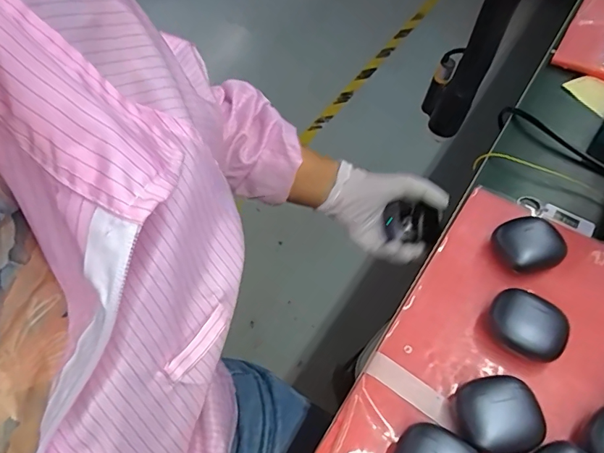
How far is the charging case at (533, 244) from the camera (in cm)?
39.8
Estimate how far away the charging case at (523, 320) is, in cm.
35.7
